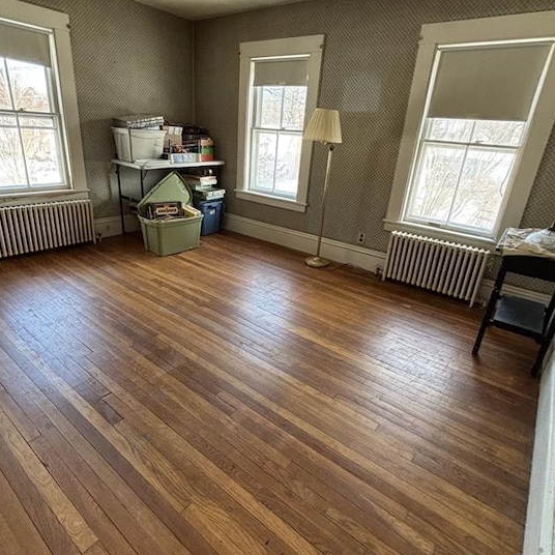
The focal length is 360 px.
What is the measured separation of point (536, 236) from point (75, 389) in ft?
9.43

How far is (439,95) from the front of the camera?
3.16m

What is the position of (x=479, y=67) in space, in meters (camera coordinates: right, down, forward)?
(1.62, -1.68, 2.96)

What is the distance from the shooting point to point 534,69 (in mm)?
2779

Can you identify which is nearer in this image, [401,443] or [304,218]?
[401,443]

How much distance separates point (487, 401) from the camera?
2.11m

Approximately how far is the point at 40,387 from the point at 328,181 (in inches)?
127

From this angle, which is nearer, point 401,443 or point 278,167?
point 401,443

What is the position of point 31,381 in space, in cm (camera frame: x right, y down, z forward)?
(-137, 58, 190)

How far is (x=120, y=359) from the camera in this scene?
7.08 feet

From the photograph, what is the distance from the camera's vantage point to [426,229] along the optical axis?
3471 mm

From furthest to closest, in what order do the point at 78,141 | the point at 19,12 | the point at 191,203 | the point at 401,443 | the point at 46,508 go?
the point at 191,203 > the point at 78,141 > the point at 19,12 > the point at 401,443 > the point at 46,508

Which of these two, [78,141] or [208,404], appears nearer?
[208,404]

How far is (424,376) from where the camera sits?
2.27 m

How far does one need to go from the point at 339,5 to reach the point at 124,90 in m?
2.45

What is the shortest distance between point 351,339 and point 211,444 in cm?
133

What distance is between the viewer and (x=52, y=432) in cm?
161

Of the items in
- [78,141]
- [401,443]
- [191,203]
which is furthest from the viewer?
[191,203]

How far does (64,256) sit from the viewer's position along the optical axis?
12.0 feet

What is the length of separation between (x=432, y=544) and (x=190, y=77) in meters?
5.22

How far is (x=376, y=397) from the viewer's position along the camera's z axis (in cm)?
206

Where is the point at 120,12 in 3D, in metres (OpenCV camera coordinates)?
(-1.69, -2.84, 3.74)

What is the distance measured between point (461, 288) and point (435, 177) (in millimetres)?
1054
